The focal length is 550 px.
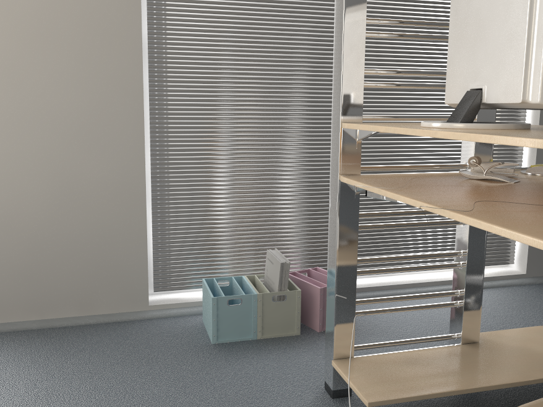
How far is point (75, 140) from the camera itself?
224 cm

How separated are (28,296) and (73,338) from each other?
28 centimetres

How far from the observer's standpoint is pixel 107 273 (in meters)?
2.37

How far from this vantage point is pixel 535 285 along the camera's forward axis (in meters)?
2.96

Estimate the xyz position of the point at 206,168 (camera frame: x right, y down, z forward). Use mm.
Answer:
(-296, -159, 2481)

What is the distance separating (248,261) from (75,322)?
810mm

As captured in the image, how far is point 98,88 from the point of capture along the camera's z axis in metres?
2.23

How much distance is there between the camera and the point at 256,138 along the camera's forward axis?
2527 millimetres

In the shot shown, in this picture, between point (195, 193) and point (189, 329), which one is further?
point (195, 193)

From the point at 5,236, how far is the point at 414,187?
1.68m

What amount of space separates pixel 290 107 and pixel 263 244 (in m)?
0.66

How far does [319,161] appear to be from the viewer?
8.62 feet

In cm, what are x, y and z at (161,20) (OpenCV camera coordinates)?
(-47, -78, 232)

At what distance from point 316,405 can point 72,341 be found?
3.42ft

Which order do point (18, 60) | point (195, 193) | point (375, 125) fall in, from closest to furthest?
point (375, 125)
point (18, 60)
point (195, 193)

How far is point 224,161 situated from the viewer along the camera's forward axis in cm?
250

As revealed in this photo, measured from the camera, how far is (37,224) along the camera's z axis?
2260 mm

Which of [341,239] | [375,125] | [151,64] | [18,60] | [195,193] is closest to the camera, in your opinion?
[375,125]

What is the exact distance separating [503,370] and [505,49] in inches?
40.3

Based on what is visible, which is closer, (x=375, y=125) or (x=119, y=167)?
(x=375, y=125)

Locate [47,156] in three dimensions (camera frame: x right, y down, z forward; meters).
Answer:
(-0.92, -0.19, 2.23)

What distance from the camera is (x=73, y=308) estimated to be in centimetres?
236
